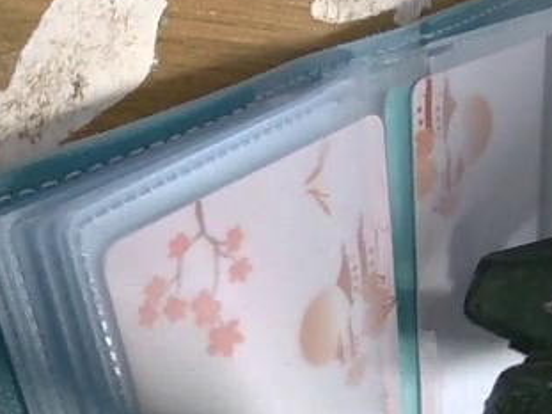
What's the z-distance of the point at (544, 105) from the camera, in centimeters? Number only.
15.6
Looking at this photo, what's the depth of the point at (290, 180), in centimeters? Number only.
9.8
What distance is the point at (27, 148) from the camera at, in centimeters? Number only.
8.3
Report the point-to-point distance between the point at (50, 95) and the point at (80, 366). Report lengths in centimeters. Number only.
3.3
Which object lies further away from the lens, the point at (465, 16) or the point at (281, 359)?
point at (465, 16)
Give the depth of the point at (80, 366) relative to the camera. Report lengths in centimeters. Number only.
7.8
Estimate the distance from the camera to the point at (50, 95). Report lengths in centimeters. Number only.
8.4
